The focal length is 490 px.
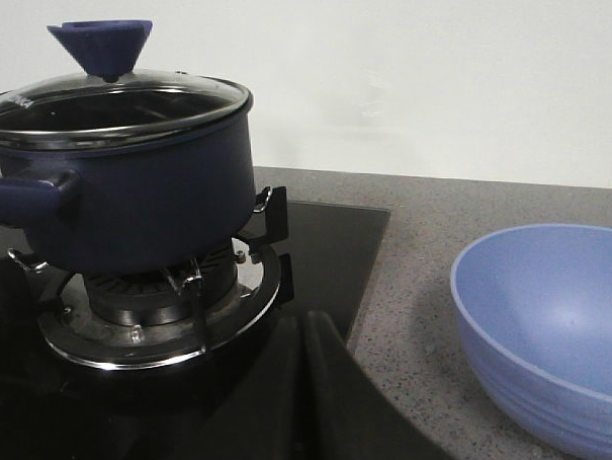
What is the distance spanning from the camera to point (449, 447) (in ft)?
0.861

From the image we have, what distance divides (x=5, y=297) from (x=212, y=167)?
0.174m

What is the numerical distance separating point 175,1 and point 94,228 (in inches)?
14.87

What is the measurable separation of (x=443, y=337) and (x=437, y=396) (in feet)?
0.172

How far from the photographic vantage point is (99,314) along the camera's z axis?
34.9 cm

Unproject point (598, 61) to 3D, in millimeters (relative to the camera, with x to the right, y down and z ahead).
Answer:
(294, -169, 496)

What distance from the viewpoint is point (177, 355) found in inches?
12.51

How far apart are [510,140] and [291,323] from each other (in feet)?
1.690

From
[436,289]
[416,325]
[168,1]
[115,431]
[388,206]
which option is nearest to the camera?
[115,431]

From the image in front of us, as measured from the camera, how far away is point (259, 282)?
0.383 metres

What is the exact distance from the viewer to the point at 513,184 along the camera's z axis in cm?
54.2

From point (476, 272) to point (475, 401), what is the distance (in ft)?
0.247

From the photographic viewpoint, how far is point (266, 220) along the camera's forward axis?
0.414 m

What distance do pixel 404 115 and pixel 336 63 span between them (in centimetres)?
9.7

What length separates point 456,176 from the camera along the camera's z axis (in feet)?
1.922

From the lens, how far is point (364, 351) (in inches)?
12.97

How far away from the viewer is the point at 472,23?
1.657ft

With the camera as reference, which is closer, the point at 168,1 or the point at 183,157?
the point at 183,157

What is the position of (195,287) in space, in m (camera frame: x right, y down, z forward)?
(-0.066, 0.034, 0.300)

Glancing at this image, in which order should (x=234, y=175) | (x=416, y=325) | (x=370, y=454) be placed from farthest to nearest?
(x=416, y=325), (x=234, y=175), (x=370, y=454)

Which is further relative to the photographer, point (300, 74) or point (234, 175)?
point (300, 74)

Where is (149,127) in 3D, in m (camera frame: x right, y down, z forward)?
(-0.083, -0.054, 0.262)
